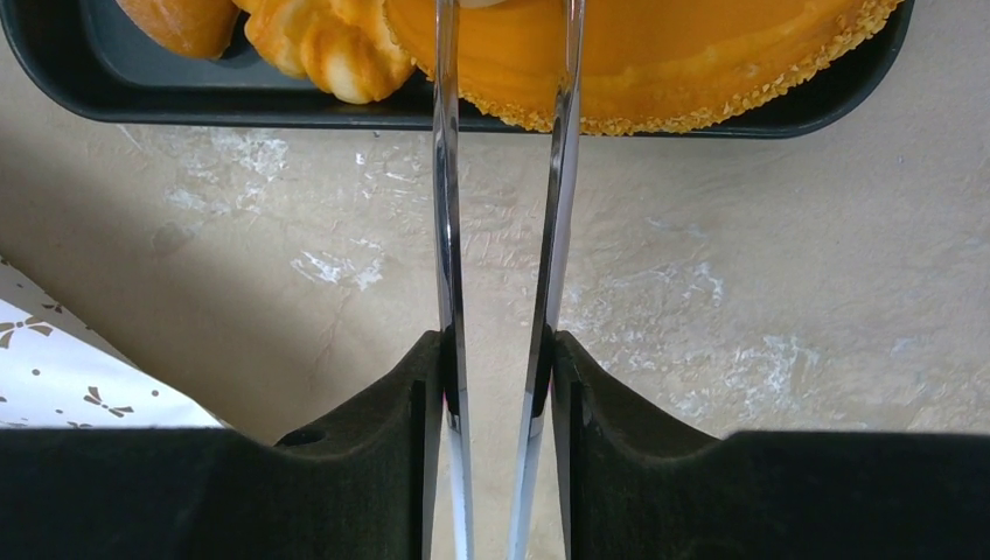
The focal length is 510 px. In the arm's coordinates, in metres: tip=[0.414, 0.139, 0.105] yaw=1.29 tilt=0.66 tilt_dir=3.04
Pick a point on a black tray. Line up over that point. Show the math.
Black tray: pixel (97, 67)
Spot straight below the gripper: (526, 274)
Gap right in the image ≈ -0.191 m
Gap up in the image ≈ 0.093 m
Image right, in the arm's axes = (cos(yaw), sin(yaw)) = (cos(1.29), sin(1.29)) = (0.277, 0.961)
Image up, in the arm's axes = (-sin(yaw), cos(yaw)) = (-0.961, 0.277)
Move = gap right × image right + gap up × image up = -0.191 × (0.277, 0.961) + 0.093 × (-0.961, 0.277) = (-0.142, -0.158) m
Target = tip + move = (0.414, 0.139) + (-0.142, -0.158) = (0.272, -0.019) m
Length of the move = √((-0.142)² + (-0.158)²) = 0.212 m
Lined up already (within 0.02 m)? 0.212 ≥ 0.02, so no
